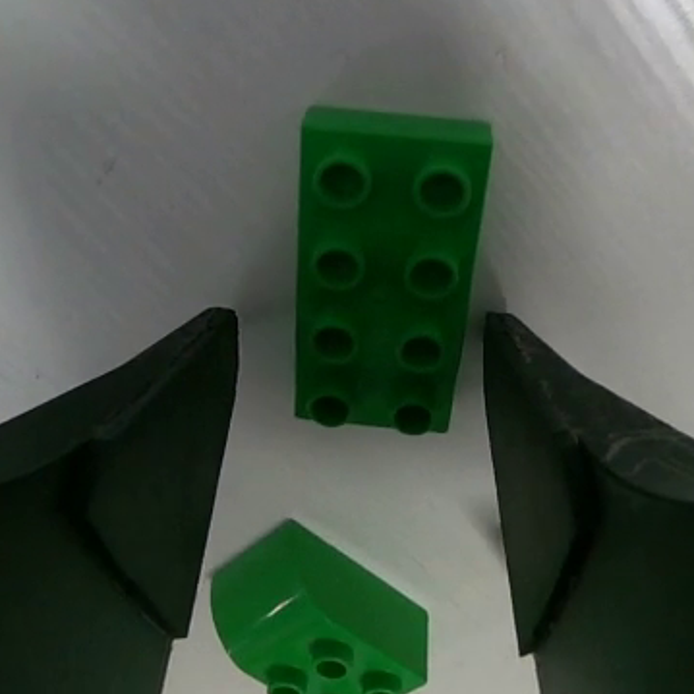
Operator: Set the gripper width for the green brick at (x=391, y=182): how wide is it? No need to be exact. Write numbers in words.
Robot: three centimetres
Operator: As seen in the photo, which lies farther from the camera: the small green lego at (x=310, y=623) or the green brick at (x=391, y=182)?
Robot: the small green lego
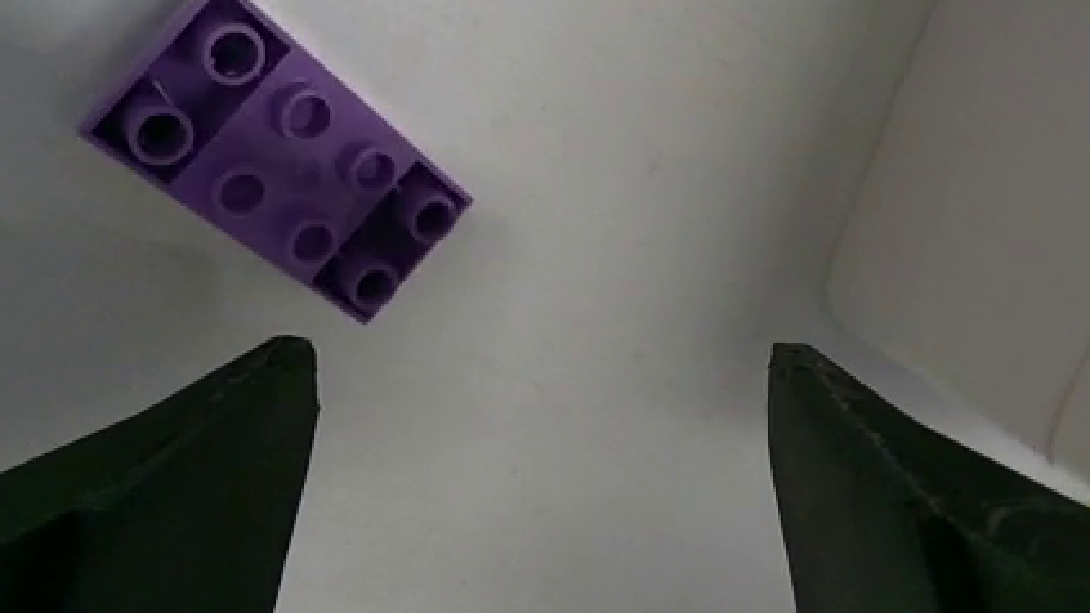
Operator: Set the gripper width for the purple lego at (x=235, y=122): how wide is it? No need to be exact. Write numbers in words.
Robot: three centimetres
